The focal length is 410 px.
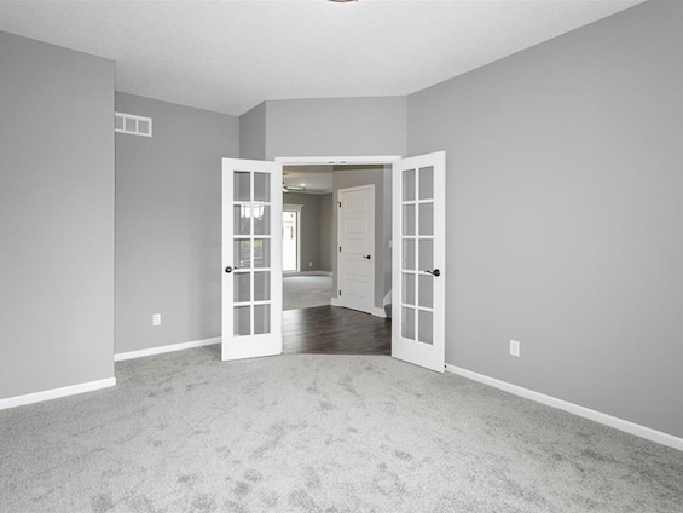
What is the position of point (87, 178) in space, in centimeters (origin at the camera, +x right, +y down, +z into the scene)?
(-208, -64, 327)

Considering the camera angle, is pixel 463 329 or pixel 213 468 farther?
pixel 463 329

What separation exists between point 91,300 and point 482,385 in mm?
3395

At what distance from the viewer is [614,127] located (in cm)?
280

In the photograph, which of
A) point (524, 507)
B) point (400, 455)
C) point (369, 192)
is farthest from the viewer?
point (369, 192)

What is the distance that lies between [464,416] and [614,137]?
7.13ft

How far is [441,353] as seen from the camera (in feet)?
12.7

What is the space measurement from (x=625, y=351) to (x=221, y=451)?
2.68 meters

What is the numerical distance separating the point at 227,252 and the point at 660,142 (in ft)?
11.7

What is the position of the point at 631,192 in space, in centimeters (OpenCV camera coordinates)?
(190, -42, 271)

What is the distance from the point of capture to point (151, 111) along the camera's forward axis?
4.33 m

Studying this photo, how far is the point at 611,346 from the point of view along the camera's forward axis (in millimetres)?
2837

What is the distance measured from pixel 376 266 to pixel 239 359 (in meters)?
3.26

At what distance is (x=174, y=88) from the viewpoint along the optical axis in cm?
409

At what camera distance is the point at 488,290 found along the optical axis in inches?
142

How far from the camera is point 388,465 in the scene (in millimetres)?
2259

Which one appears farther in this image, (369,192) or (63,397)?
(369,192)

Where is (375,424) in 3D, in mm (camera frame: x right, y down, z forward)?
(227, 1136, 2765)

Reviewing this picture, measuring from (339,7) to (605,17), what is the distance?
1.82 meters

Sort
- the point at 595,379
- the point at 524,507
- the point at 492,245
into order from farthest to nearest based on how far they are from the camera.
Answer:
the point at 492,245
the point at 595,379
the point at 524,507

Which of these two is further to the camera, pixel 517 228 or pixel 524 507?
pixel 517 228

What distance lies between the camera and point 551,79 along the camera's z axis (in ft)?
10.3

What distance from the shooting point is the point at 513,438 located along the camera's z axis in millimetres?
2592
